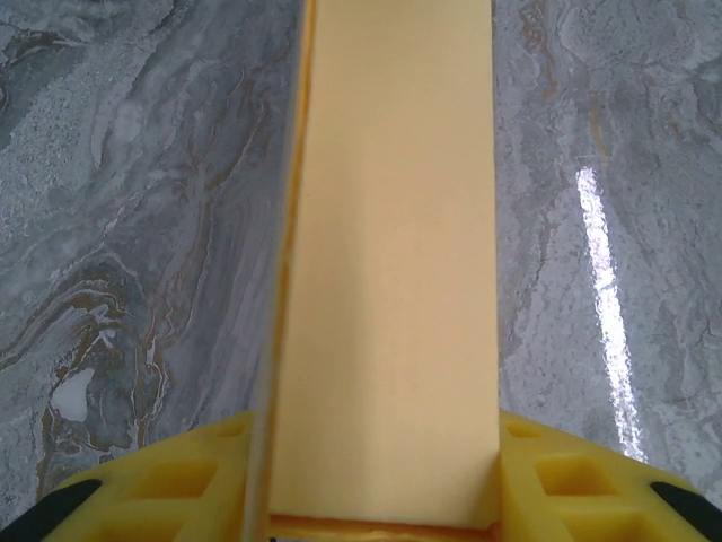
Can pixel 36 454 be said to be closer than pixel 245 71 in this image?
Yes

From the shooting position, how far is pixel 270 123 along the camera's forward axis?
21.1 centimetres

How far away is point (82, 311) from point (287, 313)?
169mm

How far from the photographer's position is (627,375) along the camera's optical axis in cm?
16.2

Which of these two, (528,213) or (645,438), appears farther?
(528,213)

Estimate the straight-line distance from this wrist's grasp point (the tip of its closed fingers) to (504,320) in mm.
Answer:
97

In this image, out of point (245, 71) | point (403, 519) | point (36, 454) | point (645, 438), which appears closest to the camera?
point (403, 519)

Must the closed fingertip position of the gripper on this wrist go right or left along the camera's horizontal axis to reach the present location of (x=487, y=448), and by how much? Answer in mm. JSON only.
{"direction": "right", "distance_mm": 18}

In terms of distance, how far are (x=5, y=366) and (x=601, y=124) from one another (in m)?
0.28

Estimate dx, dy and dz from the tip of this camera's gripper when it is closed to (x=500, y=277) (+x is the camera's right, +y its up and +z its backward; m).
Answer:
(0.052, 0.033, -0.085)

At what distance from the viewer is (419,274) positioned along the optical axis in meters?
0.07

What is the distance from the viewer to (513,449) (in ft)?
0.23

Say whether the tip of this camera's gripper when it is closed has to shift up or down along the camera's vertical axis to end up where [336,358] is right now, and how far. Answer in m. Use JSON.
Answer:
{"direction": "up", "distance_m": 0.021}

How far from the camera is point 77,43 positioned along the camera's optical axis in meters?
0.24

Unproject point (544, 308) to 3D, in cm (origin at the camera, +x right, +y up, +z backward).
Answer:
(6.9, -1.4, -17.2)

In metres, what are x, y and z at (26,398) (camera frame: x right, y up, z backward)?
(-0.146, -0.054, -0.187)

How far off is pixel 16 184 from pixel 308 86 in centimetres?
21.5

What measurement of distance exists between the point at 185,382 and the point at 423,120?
0.492ft

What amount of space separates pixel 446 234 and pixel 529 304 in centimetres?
11.1

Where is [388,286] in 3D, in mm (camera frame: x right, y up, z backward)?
(4, -2, -73)

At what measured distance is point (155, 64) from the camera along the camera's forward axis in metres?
0.23

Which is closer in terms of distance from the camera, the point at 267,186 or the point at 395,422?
the point at 395,422

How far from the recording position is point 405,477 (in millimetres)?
67

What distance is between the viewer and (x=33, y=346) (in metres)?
0.19

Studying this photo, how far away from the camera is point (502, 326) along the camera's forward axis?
17.2cm

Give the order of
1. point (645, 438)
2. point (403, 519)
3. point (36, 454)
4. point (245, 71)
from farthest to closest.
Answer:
point (245, 71) > point (36, 454) > point (645, 438) > point (403, 519)

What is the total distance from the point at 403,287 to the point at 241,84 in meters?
0.19
